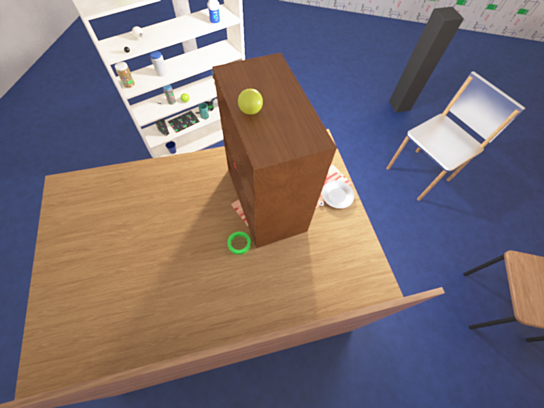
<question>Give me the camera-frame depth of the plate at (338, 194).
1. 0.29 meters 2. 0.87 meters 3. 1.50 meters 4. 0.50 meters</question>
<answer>3. 1.50 meters</answer>
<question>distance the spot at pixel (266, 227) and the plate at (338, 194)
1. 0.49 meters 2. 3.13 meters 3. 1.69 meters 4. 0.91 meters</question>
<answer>1. 0.49 meters</answer>
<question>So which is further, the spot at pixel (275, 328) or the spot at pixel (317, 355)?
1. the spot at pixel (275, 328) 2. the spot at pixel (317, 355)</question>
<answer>2. the spot at pixel (317, 355)</answer>
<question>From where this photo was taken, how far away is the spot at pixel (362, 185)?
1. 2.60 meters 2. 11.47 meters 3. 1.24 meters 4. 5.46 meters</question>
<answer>1. 2.60 meters</answer>
